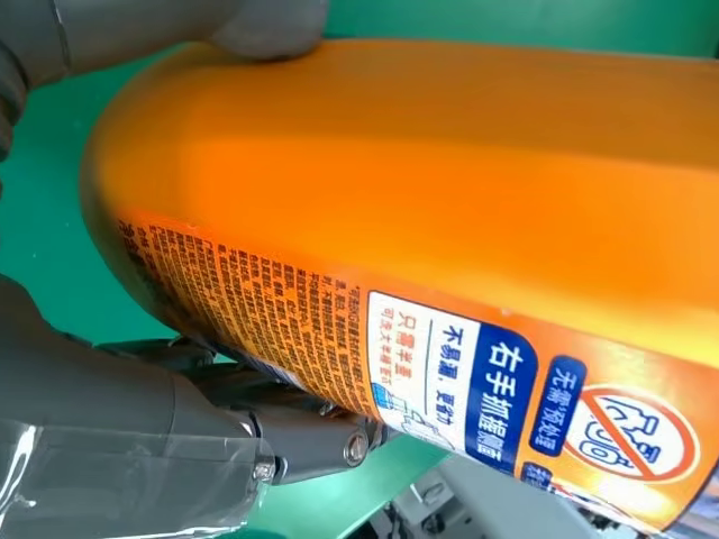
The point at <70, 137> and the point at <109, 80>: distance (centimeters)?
About 2.9 cm.
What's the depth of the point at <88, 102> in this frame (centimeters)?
About 19.0 cm.
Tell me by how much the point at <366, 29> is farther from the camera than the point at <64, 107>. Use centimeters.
About 5.7 cm.
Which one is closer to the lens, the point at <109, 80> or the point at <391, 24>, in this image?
The point at <109, 80>.
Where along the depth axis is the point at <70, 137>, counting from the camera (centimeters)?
About 19.3 cm.
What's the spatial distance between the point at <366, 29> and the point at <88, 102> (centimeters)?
About 13.6 cm.
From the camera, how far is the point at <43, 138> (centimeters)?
About 18.7 cm.
